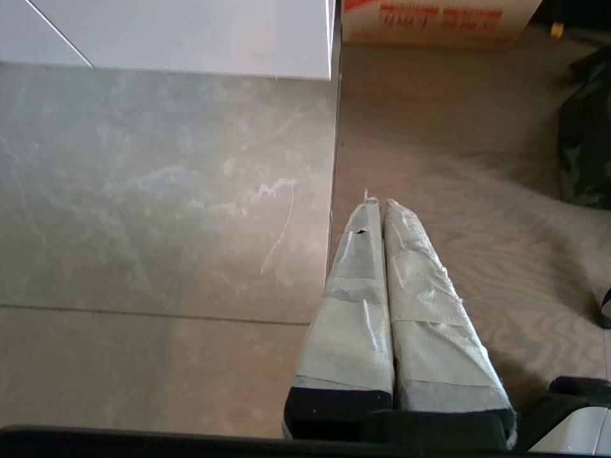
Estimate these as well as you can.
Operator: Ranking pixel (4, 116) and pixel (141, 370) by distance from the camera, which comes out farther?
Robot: pixel (4, 116)
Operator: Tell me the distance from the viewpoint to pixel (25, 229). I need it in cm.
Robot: 70.7
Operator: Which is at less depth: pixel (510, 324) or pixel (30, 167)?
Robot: pixel (510, 324)
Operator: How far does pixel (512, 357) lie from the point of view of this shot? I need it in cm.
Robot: 60.0
